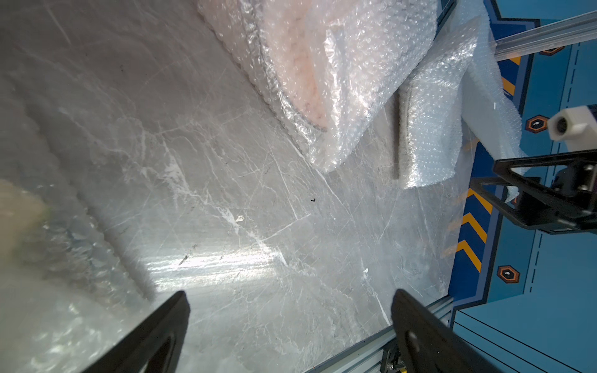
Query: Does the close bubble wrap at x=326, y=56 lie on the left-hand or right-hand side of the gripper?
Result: Right!
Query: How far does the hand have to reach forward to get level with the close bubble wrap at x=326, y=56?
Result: Approx. 10.3 cm.
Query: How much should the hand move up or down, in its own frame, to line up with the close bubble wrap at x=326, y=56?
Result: 9.6 cm up.
